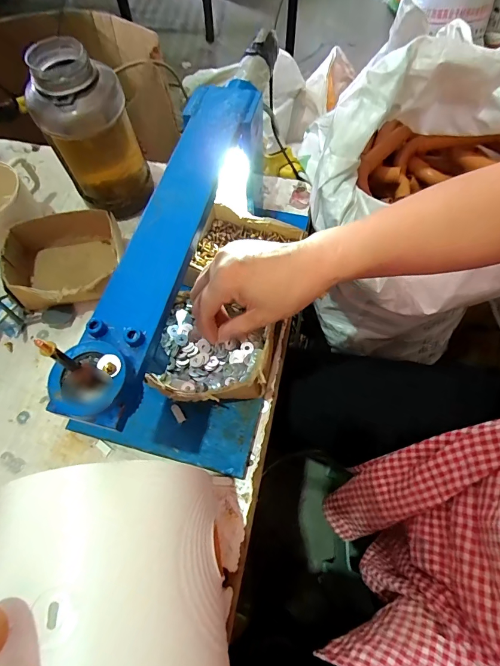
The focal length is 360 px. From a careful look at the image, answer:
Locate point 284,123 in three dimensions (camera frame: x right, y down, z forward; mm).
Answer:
(103, -616, 1058)

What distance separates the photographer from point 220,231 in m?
0.467

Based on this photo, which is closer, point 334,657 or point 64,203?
point 334,657

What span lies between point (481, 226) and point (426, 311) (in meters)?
0.179

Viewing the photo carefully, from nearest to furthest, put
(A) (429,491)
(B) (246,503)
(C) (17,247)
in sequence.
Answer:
(B) (246,503), (A) (429,491), (C) (17,247)

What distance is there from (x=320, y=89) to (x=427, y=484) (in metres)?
1.109

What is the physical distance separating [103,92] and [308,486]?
0.968 m

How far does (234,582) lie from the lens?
333 mm

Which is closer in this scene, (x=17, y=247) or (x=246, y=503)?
(x=246, y=503)

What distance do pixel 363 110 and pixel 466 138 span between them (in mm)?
222

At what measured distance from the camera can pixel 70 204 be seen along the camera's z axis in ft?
1.782

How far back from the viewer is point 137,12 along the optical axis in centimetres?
213.2

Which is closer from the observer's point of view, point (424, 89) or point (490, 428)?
point (490, 428)

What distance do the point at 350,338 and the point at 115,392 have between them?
0.491 meters

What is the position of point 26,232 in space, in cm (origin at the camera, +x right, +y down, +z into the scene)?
(-28.5, -12.8, 45.9)

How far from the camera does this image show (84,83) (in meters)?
0.387

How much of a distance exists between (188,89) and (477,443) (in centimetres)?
113.1

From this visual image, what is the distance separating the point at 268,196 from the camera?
544 mm

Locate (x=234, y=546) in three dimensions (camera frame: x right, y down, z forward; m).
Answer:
(-0.015, 0.206, 0.348)

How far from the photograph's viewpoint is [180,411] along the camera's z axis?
0.386m

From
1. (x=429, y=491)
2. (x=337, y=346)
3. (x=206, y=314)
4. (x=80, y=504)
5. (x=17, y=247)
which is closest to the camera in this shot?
(x=80, y=504)

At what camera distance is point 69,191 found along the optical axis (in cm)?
54.9

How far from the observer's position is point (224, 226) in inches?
18.41
